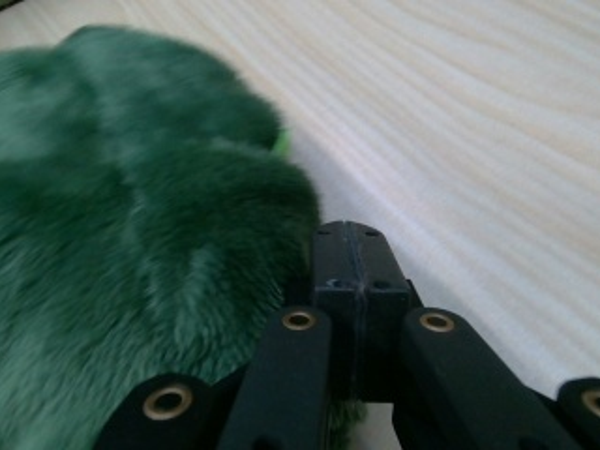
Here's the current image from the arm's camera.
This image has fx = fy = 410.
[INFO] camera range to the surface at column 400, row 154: 16 centimeters
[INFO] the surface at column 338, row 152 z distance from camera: 16 centimeters
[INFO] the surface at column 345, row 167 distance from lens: 16 centimeters
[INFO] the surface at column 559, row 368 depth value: 11 centimeters
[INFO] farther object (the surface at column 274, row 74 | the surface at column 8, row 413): the surface at column 274, row 74
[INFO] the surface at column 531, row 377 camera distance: 11 centimeters
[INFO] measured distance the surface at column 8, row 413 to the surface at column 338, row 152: 13 centimeters
